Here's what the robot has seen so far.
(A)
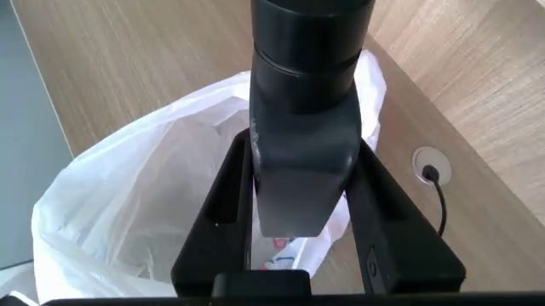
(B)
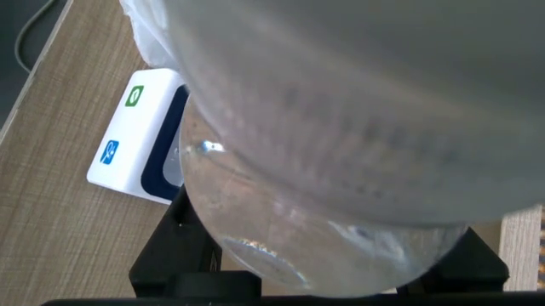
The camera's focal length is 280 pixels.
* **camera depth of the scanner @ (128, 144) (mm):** 221
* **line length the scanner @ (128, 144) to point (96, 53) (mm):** 84
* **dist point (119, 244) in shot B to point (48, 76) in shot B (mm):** 150
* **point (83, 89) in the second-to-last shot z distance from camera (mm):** 322
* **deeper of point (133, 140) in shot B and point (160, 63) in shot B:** point (160, 63) in shot B
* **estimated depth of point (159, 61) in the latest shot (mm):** 253
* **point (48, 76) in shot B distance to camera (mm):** 207
